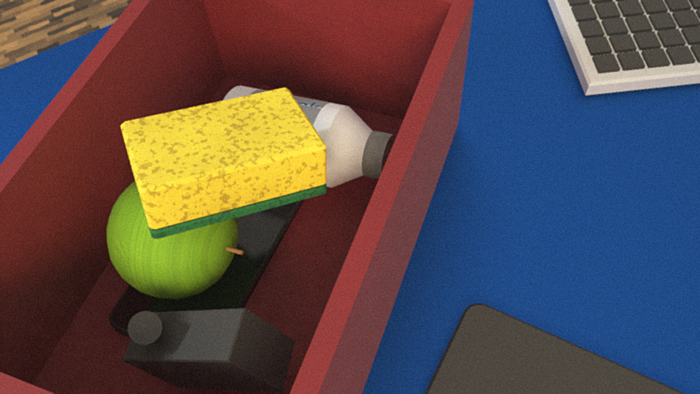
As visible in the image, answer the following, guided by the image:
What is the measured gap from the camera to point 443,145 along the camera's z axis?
438mm

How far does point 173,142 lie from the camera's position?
33.8 cm

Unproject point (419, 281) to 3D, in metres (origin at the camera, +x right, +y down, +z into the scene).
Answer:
(0.045, 0.054, 0.420)

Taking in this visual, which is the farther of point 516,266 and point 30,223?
point 516,266

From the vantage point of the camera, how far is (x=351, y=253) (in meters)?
0.30

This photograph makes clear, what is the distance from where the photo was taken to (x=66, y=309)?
0.41m

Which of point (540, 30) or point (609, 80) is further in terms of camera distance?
point (540, 30)

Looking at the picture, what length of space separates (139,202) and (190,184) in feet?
0.18

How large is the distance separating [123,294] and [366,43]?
0.750 ft

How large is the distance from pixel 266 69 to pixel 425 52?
13.5 cm

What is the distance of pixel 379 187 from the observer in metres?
0.32

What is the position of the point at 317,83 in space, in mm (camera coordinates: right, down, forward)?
(-24, -86, 492)

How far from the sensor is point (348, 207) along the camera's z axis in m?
0.45

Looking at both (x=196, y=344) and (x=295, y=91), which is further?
(x=295, y=91)

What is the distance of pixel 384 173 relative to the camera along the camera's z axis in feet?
1.05

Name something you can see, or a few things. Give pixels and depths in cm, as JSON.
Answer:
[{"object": "sponge", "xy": [224, 160], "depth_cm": 32.7}, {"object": "cap", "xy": [146, 327], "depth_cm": 32.9}, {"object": "block", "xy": [216, 352], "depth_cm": 31.5}]

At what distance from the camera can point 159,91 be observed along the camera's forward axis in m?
0.44

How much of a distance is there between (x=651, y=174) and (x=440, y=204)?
15.0 cm
